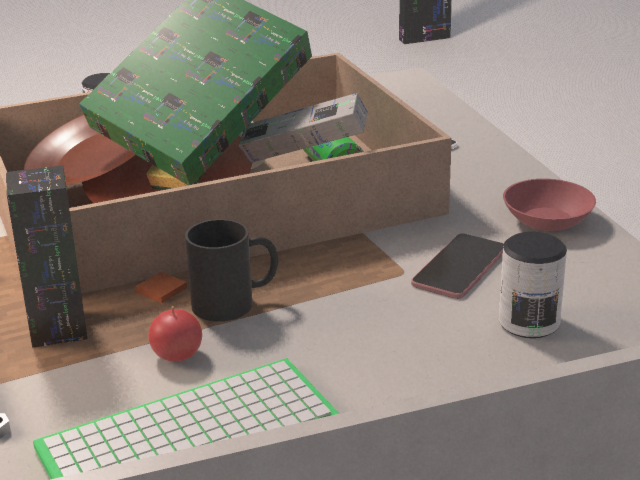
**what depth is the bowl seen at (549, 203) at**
about 1.68 m

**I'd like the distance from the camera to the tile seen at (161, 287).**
about 1.49 m

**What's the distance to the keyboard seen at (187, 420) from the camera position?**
about 1.23 m

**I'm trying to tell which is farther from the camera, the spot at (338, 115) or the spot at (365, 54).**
the spot at (365, 54)

